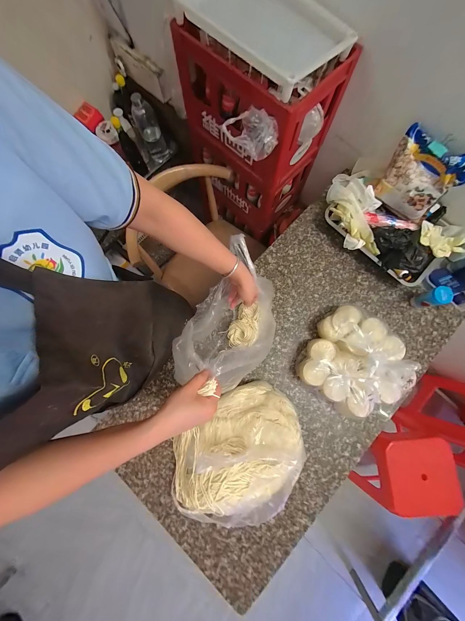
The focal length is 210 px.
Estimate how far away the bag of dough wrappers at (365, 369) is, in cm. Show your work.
Opposite edges: (317, 325), (406, 395)
Actual size ≈ 30.0 cm
Apparent size = sqrt((406 - 317)^2 + (395 - 325)^2) = 113 px
Depth = focal length * actual size / apparent size = 210 * 30.0 / 113 = 55.8 cm
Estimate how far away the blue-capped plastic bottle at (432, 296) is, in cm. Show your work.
Opposite edges: (410, 301), (453, 293)
Actual size ≈ 12.9 cm
Apparent size = sqrt((453 - 410)^2 + (301 - 293)^2) = 44 px
Depth = focal length * actual size / apparent size = 210 * 12.9 / 44 = 61.6 cm
